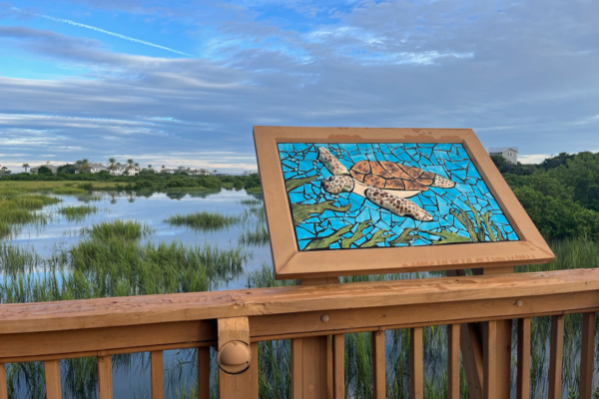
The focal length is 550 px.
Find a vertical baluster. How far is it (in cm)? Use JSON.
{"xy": [254, 372], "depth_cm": 166.5}
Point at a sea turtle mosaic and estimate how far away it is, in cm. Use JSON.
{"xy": [388, 195], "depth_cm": 189.1}
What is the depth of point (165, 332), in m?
1.631
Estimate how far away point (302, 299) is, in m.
1.622
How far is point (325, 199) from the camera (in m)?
1.850
